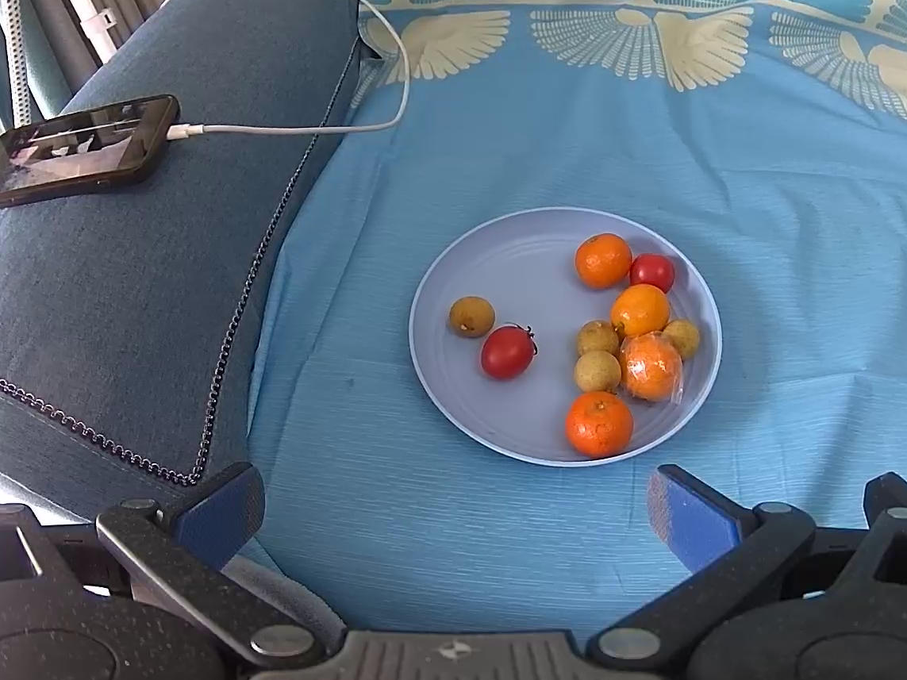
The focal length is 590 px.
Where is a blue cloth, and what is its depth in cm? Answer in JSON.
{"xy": [833, 273], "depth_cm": 38.0}
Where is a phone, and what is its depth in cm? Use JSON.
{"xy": [70, 153], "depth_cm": 29.5}
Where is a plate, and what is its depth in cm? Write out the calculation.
Pixel: (476, 263)
Edges: (408, 337), (723, 337)
Span in pixels = 723 - 408 = 315 px
Physical span ≈ 19.4 cm
Distance = focal length * physical span / span in pixels = 590 * 19.4 / 315 = 36.3 cm
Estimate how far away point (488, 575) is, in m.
0.298
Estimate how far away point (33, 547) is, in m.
0.070
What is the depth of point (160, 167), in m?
0.314
